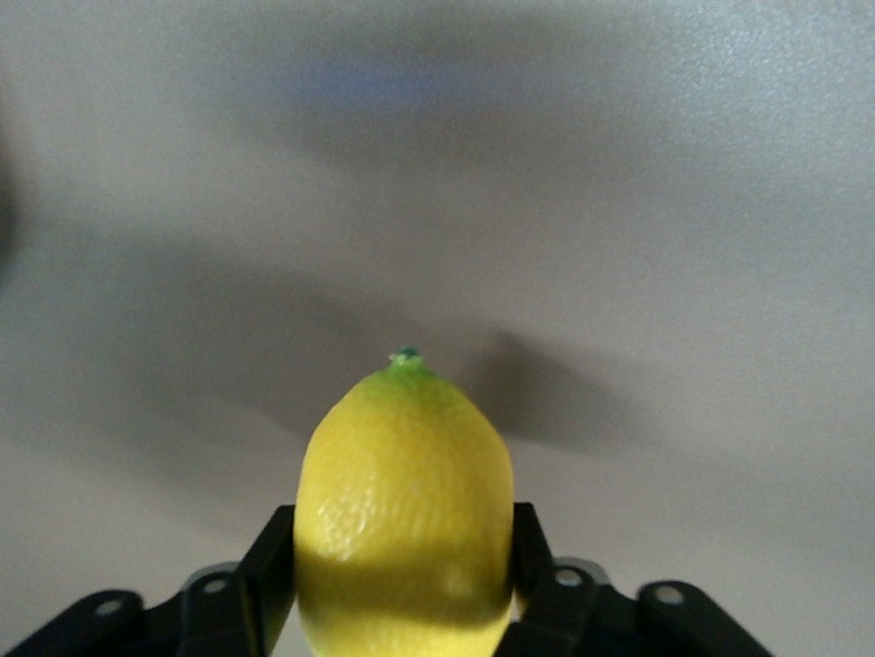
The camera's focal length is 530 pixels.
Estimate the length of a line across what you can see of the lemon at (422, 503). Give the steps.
Physical size ≈ 5.2 cm
Endpoints: (297, 503), (512, 503)
Apparent size = 512 - 297 = 215 px
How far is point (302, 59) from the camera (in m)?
0.15
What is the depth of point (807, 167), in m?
0.14
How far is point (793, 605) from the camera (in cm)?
20.0
